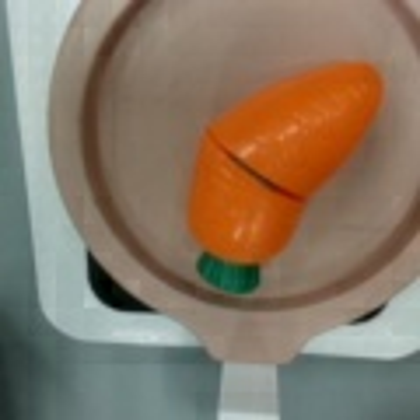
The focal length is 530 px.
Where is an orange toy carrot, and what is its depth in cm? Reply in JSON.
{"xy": [281, 162], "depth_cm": 13.6}
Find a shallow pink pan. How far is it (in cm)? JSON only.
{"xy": [131, 96], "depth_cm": 16.8}
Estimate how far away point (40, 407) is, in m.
0.268
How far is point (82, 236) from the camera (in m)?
0.175
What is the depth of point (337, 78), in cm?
14.2
